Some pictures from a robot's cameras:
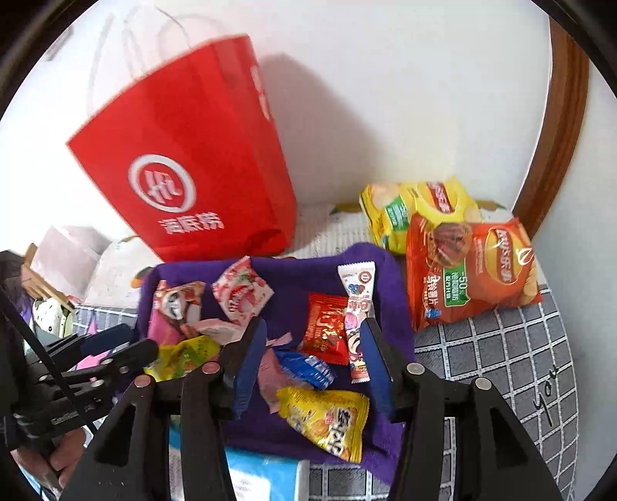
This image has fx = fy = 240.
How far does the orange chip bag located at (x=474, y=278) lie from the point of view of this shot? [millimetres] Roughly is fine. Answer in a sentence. The depth is 206 mm.
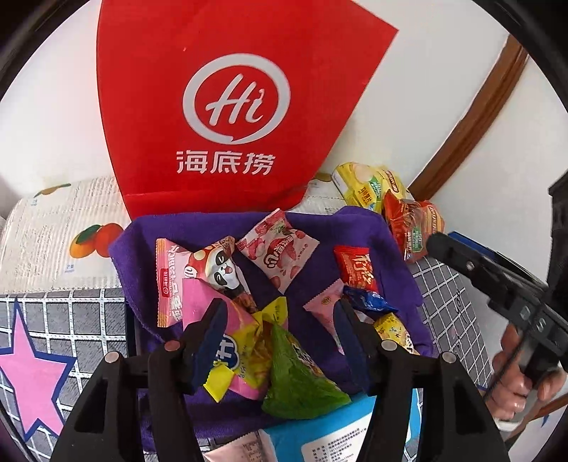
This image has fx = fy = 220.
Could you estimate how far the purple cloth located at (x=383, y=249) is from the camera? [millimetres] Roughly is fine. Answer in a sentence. It's roughly 290 mm from the lens.
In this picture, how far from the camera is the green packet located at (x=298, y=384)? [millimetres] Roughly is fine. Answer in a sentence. Its depth is about 130 mm.
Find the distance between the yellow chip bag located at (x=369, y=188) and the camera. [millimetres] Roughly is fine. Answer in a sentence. The yellow chip bag located at (x=369, y=188) sits about 327 mm away.
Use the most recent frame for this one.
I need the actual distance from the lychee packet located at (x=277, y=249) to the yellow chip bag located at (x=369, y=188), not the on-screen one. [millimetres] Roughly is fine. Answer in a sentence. It's about 201 mm.
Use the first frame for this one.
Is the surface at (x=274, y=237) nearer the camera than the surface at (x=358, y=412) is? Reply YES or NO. NO.
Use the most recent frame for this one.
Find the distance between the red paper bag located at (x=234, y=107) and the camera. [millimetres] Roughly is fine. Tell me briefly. Close to 143 mm.
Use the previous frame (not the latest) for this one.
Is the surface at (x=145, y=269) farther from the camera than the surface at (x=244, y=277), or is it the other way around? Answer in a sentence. It would be the surface at (x=145, y=269).
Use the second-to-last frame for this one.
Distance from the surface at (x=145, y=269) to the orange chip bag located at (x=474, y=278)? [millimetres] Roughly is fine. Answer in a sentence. I'd say 506 mm.
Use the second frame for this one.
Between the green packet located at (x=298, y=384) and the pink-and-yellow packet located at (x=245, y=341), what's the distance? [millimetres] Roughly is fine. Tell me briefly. Straight line: 49 mm.
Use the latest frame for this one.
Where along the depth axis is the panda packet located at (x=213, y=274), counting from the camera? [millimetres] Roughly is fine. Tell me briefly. About 168 mm from the camera.
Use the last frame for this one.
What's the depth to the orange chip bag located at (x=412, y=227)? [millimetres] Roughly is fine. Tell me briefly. Maybe 305 mm.
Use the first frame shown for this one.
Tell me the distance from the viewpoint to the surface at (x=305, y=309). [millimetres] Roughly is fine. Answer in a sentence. The depth is 262 mm.
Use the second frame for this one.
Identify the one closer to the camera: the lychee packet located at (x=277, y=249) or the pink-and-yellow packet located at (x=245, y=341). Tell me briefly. Looks like the pink-and-yellow packet.
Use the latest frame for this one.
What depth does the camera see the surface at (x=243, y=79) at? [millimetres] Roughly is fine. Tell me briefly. 123 mm.
